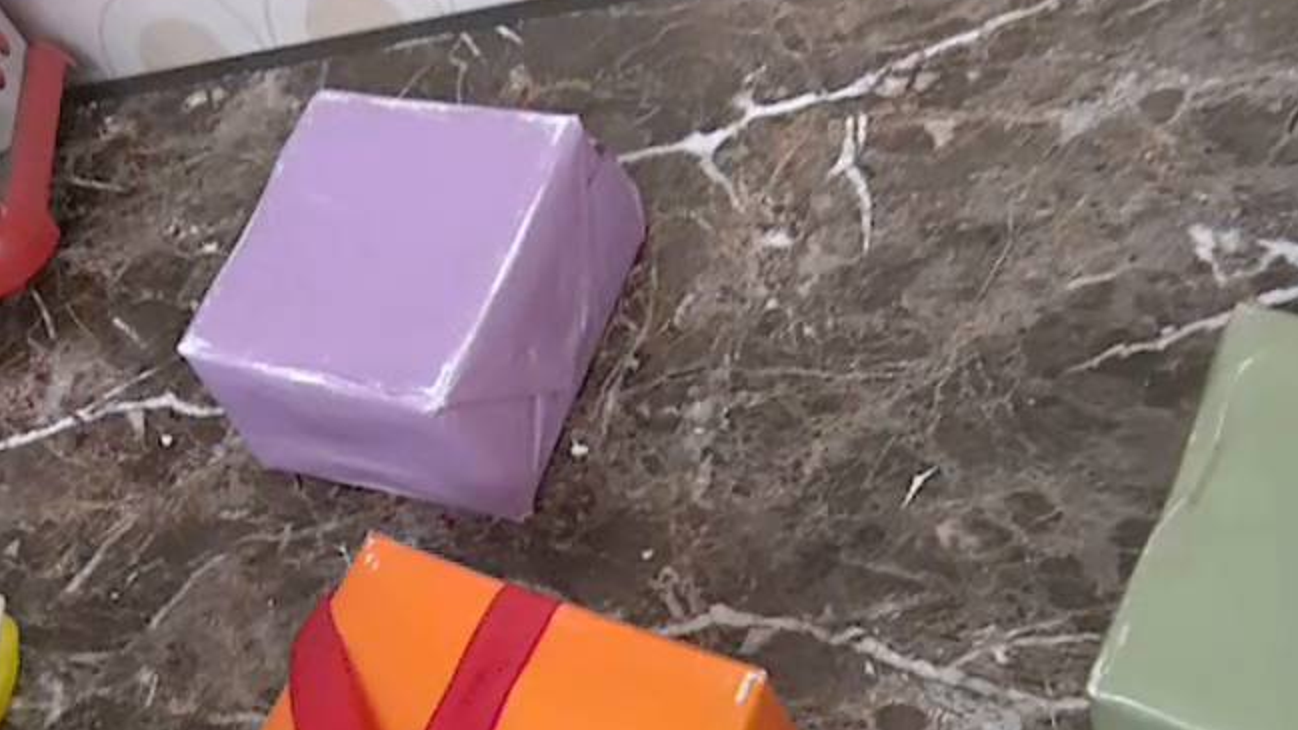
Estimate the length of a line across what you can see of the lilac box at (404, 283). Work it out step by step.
Real size ≈ 14.6 cm
Edge pixels: (251, 220), (587, 360)
Size in the image = √((587 - 251)² + (360 - 220)²) = 364 px
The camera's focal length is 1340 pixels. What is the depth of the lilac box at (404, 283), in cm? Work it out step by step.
Distance from the camera = focal length · real size / size in the image = 1340 · 14.6 / 364 = 53.7 cm
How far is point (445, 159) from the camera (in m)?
0.528
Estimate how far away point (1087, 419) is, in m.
0.474
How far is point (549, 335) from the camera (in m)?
0.517
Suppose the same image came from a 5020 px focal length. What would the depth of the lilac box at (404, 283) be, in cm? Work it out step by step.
Distance from the camera = focal length · real size / size in the image = 5020 · 14.6 / 364 = 201.4 cm
